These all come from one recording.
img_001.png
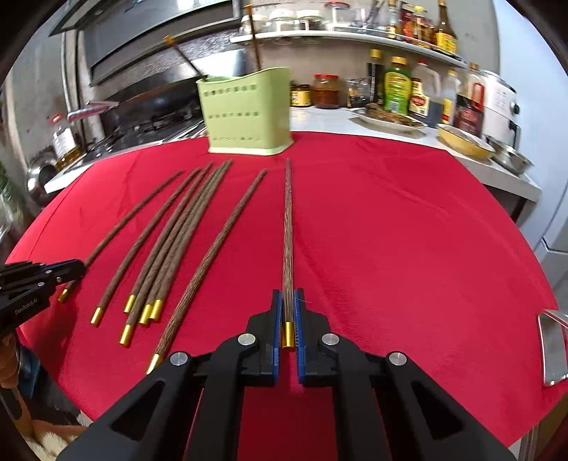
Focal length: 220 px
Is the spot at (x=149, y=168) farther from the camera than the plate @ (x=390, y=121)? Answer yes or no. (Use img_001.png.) no
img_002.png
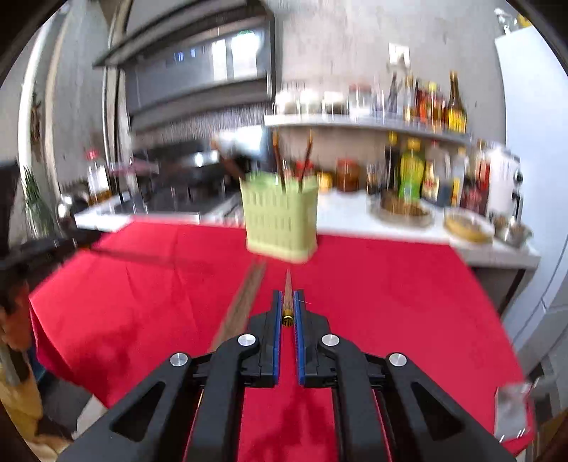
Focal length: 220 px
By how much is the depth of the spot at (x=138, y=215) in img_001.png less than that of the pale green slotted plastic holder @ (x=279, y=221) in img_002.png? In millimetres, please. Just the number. 174
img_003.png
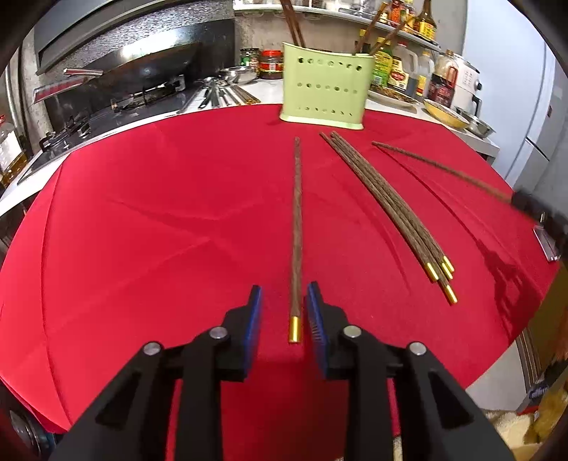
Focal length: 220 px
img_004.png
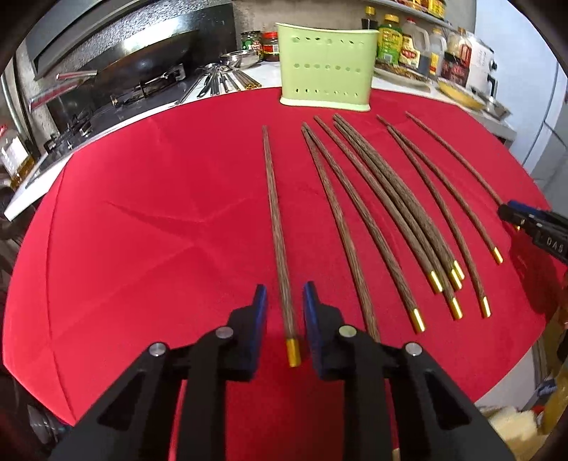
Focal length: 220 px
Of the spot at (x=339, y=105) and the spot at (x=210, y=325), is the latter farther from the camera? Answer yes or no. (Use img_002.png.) no
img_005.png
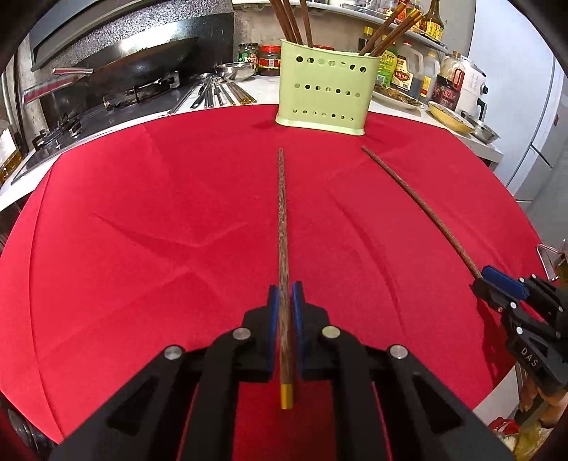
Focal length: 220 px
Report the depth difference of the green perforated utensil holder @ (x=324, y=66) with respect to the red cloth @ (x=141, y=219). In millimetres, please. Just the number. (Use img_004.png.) 54
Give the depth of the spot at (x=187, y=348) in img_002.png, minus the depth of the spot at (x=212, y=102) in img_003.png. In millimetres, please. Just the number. -184
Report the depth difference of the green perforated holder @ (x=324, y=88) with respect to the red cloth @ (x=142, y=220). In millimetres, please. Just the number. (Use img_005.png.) 74
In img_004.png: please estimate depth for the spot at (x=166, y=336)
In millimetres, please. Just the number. 118
